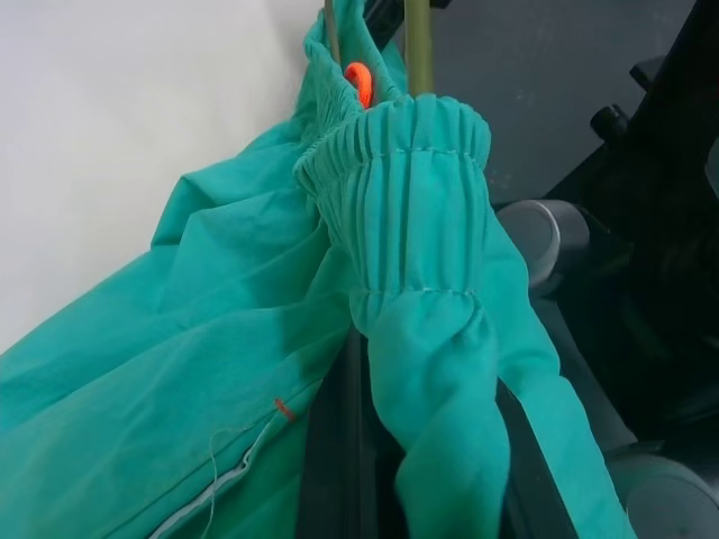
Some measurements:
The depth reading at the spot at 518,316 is 11.0 cm.
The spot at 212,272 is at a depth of 13.2 cm.
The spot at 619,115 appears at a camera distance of 61.6 cm.
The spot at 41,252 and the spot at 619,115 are 69.2 cm apart.
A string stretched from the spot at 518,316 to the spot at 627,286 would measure 34.5 cm.
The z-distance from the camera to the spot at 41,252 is 20.2 cm.
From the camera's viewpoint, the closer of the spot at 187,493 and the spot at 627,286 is the spot at 187,493.
